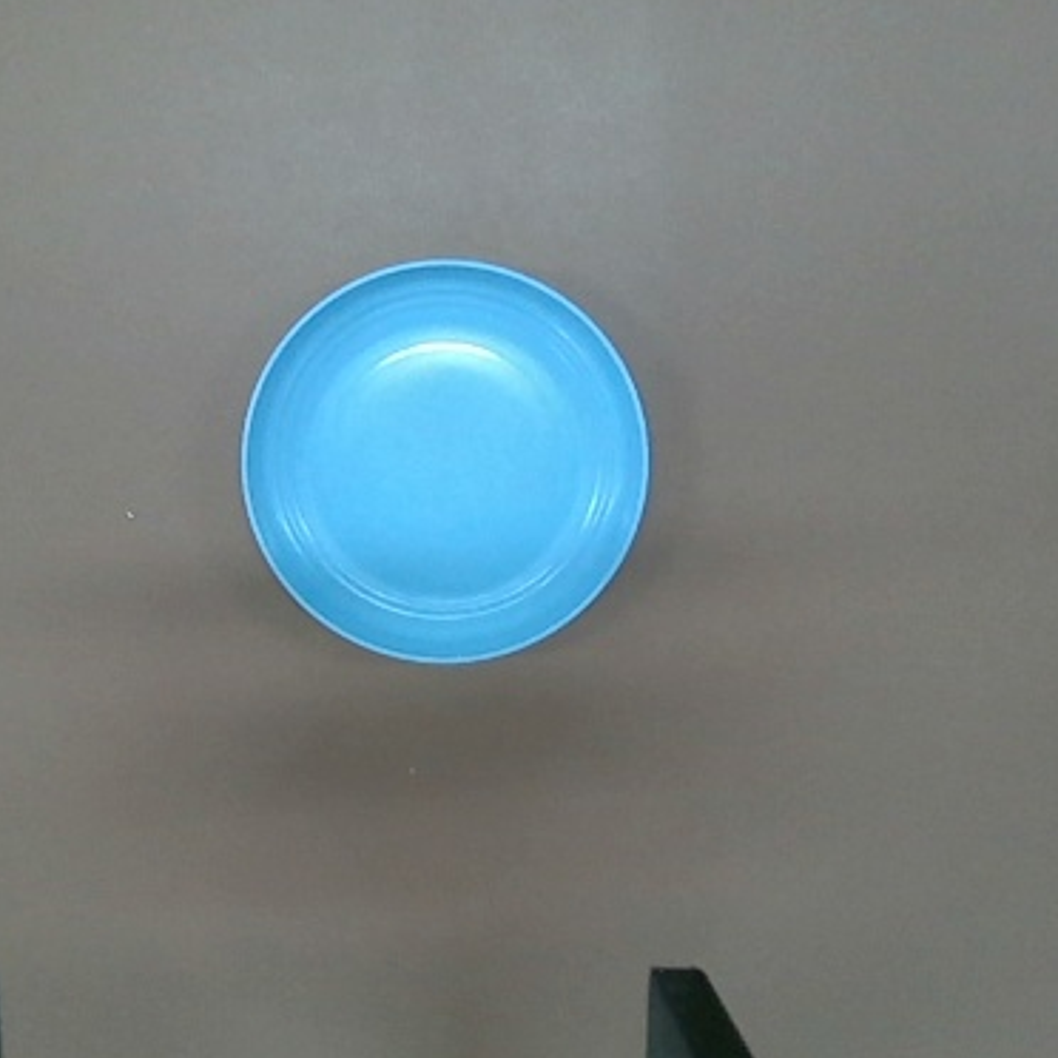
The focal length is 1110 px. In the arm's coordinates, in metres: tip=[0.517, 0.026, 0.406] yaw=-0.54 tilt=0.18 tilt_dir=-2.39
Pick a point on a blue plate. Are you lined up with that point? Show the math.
Blue plate: pixel (447, 422)
Spot straight below the gripper: (415, 487)
Gap right in the picture ≈ 0.016 m
Gap up in the picture ≈ 0.033 m
Picture right, in the arm's axes = (cos(yaw), sin(yaw)) = (cos(-0.54), sin(-0.54)) = (0.858, -0.514)
Picture up, in the arm's axes = (-sin(yaw), cos(yaw)) = (0.514, 0.858)
Move = gap right × picture right + gap up × picture up = 0.016 × (0.858, -0.514) + 0.033 × (0.514, 0.858) = (0.031, 0.020) m
Target = tip + move = (0.517, 0.026) + (0.031, 0.020) = (0.548, 0.046) m
Distance to move = √(0.031² + 0.020²) = 0.037 m
Lined up (within 0.02 m)? 0.037 ≥ 0.02, so no
